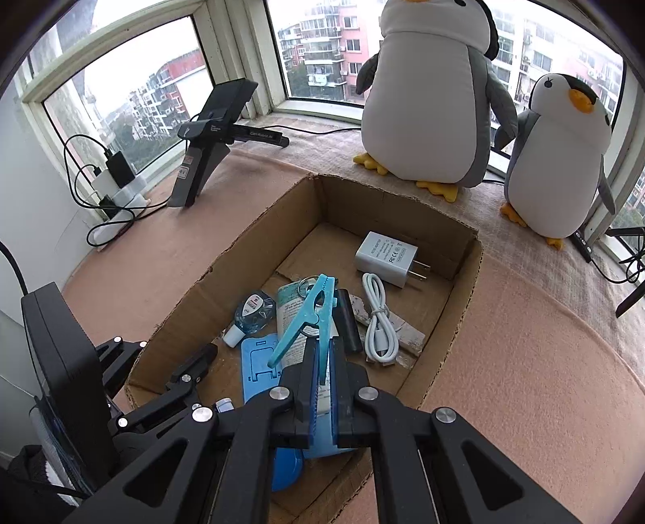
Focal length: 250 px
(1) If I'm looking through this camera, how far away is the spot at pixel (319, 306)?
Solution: 134 mm
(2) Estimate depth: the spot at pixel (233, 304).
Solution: 215 mm
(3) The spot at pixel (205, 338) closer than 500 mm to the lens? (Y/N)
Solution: Y
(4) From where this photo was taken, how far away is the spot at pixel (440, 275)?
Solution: 212 mm
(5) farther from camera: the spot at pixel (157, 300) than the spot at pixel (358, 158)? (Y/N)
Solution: N
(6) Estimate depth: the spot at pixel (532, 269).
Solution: 210 mm
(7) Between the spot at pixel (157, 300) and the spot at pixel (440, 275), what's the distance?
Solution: 310 mm
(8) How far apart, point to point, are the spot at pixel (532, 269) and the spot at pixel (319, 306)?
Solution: 254 mm
